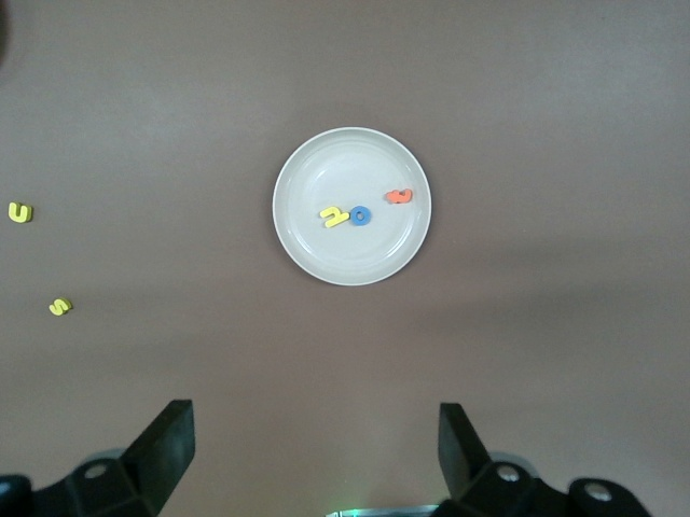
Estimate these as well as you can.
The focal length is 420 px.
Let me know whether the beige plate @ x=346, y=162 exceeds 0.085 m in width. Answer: Yes.
